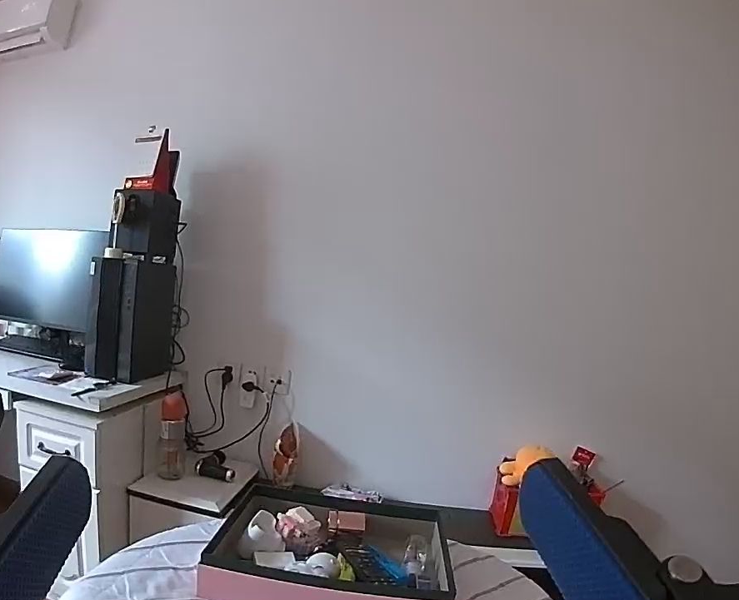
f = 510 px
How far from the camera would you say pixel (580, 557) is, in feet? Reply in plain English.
Estimated at 0.3 feet.
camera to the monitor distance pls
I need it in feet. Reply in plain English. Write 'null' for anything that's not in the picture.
The depth is 5.1 feet.
